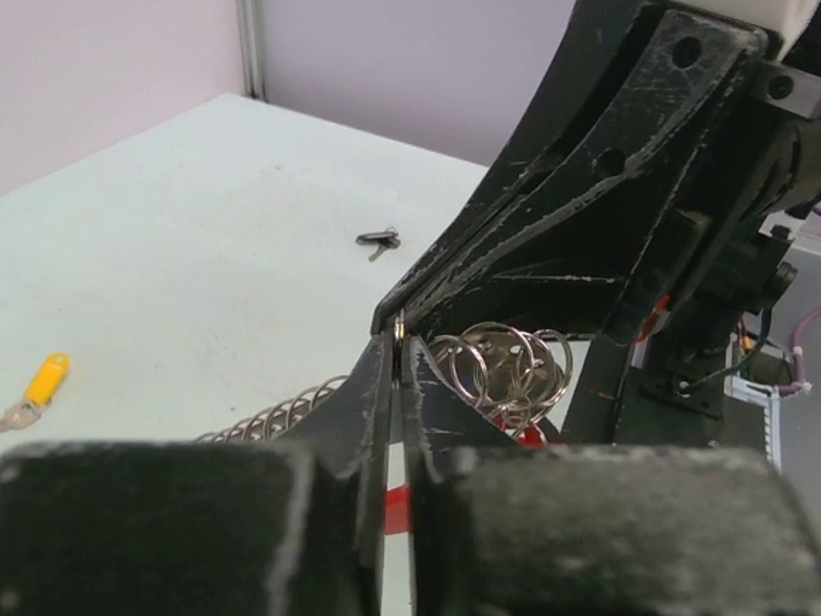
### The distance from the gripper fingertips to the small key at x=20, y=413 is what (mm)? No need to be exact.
Close to 419 mm.

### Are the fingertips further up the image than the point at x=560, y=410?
Yes.

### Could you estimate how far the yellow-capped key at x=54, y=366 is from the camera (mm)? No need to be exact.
Somewhere near 454 mm.

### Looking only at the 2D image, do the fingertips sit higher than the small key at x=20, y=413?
Yes.

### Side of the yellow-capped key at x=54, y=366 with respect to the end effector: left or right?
left

